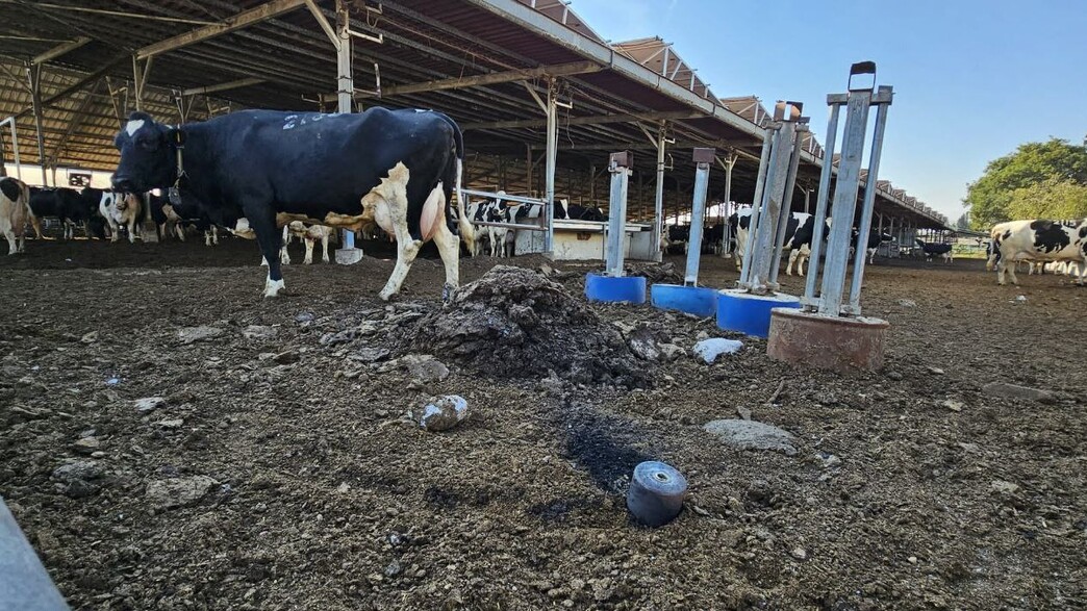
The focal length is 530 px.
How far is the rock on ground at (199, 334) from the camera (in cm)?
362.5
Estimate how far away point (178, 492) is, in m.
1.740
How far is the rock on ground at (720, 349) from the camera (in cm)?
386.2
